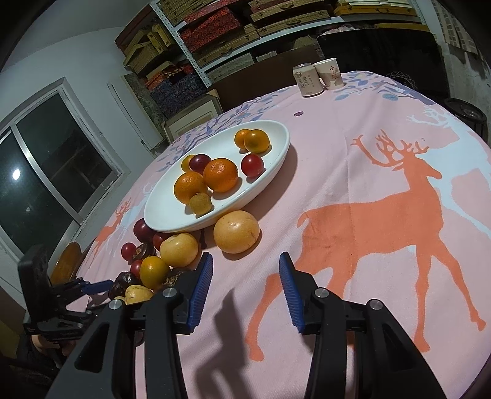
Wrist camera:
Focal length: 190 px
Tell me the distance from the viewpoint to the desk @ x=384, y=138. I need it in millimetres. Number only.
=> 178
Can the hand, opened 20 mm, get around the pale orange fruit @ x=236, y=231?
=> No
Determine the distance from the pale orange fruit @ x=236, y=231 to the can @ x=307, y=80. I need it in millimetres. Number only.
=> 446
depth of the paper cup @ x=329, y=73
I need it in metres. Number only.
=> 0.361
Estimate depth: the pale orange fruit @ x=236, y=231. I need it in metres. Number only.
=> 0.164
